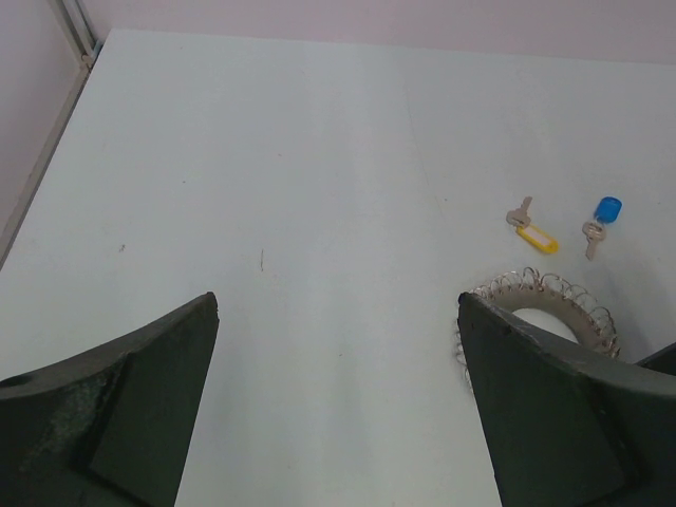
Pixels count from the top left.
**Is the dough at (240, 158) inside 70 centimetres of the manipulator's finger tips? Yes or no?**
Dough not visible

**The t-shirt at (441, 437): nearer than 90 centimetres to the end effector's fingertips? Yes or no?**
T-shirt not visible

**Tell the distance of the fingers tips to the yellow-tagged key. No need to be exact. Write numbers in words.**
Thirty-eight centimetres

